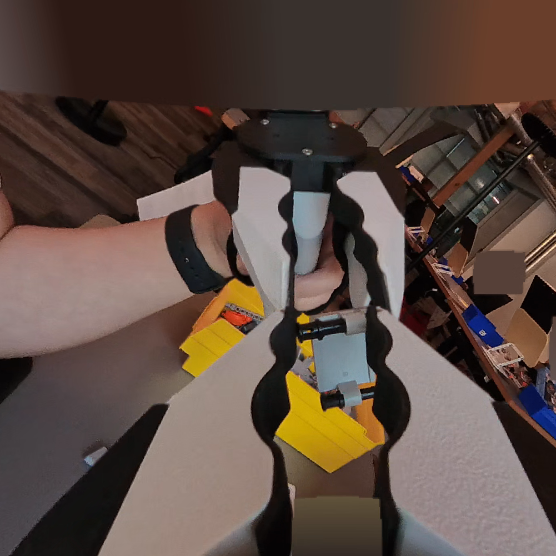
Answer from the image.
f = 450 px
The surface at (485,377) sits 242.5 cm from the camera.
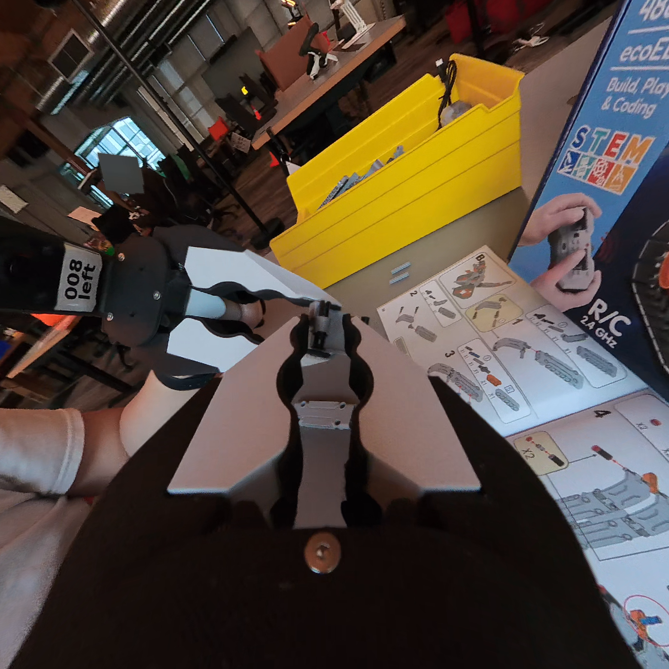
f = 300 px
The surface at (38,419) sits 32.5 cm from the camera.
